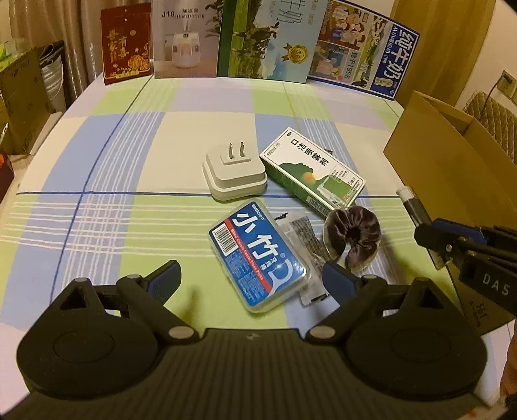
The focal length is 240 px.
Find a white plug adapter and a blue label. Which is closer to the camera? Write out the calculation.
White plug adapter: pixel (234, 169), depth ≈ 24.7 cm
Blue label: pixel (261, 263), depth ≈ 17.5 cm
Compare the depths: 17.5 < 24.7
Answer: blue label
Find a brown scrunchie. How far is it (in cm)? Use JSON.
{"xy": [354, 225], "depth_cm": 21.1}
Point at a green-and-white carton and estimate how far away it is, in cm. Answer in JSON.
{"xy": [295, 162], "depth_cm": 25.6}
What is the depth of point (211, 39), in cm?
37.9
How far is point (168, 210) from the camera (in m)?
0.237
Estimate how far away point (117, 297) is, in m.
0.081
